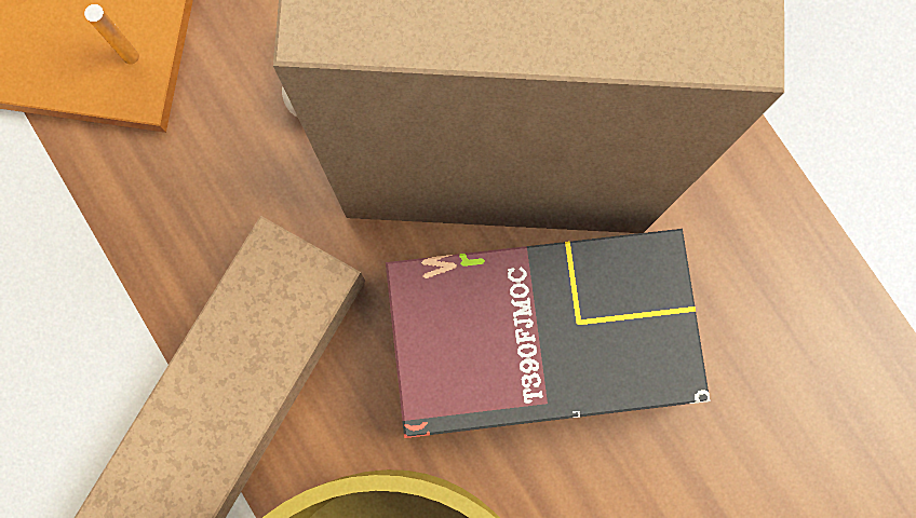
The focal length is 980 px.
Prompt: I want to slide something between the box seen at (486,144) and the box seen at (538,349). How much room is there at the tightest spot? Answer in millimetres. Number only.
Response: 6

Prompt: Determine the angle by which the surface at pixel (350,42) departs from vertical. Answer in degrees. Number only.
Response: 90

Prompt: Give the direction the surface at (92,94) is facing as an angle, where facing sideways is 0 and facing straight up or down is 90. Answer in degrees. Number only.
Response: 90

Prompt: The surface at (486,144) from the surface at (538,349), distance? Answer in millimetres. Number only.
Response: 85

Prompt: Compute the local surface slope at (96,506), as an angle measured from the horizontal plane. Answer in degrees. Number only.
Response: 0

